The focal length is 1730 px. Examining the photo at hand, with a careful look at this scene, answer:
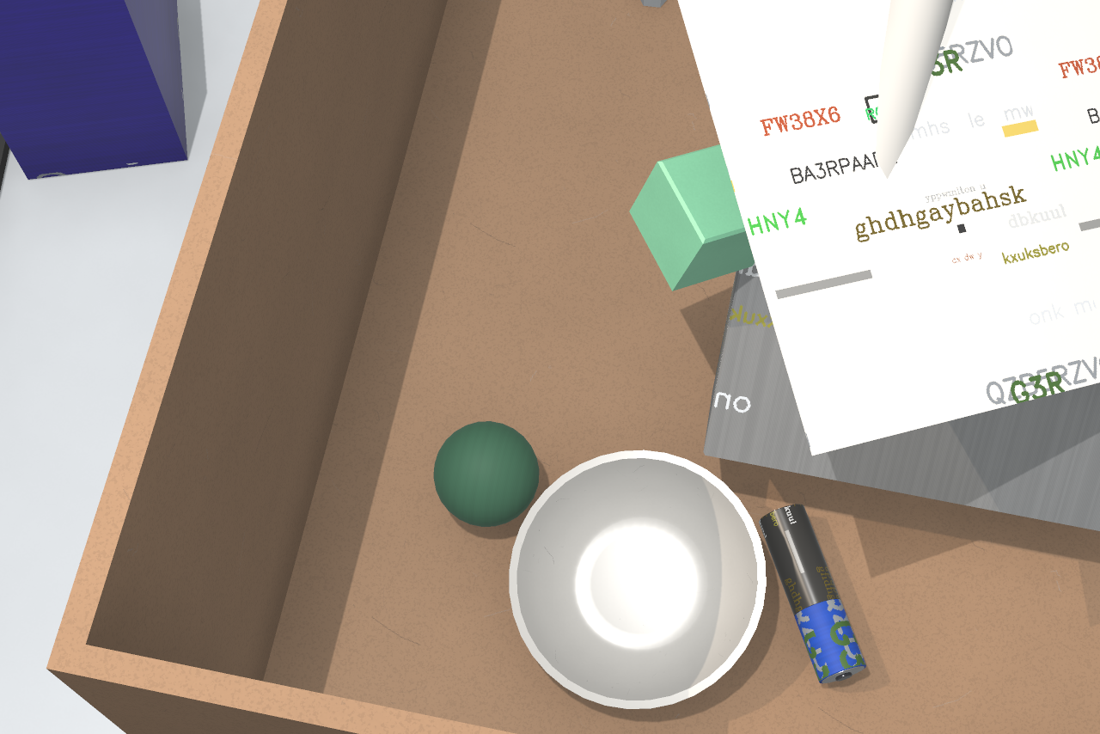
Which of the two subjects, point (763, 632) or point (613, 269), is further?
point (613, 269)

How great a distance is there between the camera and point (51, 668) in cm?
42.5

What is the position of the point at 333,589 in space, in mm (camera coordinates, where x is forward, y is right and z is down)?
(655, -82, 84)

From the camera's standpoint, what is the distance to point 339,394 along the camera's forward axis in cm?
68.4

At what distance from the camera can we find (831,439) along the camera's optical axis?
0.536m

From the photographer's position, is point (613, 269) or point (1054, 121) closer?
point (1054, 121)

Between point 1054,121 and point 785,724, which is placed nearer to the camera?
point 1054,121

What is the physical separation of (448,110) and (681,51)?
105 mm

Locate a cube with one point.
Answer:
(693, 218)

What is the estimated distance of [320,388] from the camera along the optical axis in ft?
2.121

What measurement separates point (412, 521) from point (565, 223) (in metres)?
0.142

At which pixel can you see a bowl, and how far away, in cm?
(637, 579), 64.8 cm

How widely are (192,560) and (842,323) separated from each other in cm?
21.3

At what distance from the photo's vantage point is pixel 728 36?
557mm

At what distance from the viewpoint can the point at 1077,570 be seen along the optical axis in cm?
65.8

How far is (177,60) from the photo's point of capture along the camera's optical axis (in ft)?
2.417

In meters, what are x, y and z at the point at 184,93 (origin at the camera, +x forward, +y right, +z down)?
(0.742, -0.157, -0.118)

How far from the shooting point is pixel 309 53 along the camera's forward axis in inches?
21.12

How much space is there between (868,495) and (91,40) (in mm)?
341
